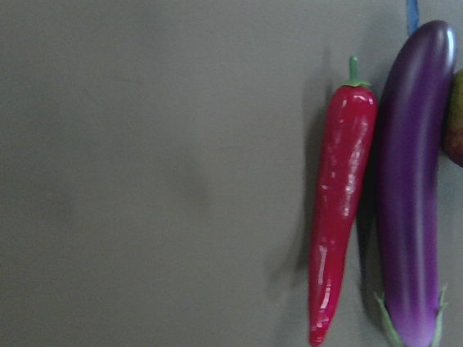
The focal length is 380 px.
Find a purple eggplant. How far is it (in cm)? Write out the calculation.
Pixel: (415, 94)
Opposite edges: (377, 189), (436, 192)
Size in pixels = sqrt((436 - 377)^2 + (192 - 189)^2) = 59 px
True size ≈ 3.9 cm
Depth = focal length * true size / size in pixels = 380 * 3.9 / 59 = 25.1 cm
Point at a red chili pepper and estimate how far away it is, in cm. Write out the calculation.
Pixel: (353, 105)
Opposite edges: (311, 344), (357, 79)
Size in pixels = sqrt((357 - 311)^2 + (344 - 79)^2) = 269 px
True size ≈ 18.0 cm
Depth = focal length * true size / size in pixels = 380 * 18.0 / 269 = 25.4 cm
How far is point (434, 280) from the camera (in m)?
0.263
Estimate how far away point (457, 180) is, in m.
0.297
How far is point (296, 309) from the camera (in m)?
0.281
